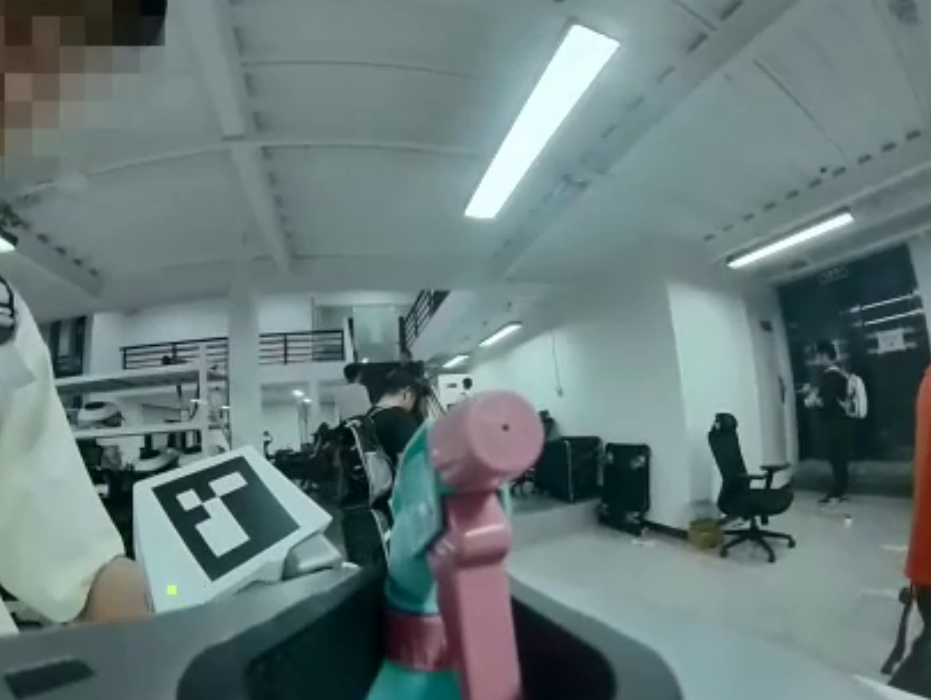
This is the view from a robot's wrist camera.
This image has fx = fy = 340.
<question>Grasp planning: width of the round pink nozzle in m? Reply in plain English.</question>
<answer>Width-wise, the round pink nozzle comes in at 0.026m.</answer>
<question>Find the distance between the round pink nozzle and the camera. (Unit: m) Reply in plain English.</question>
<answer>The round pink nozzle is at a depth of 0.075m.</answer>
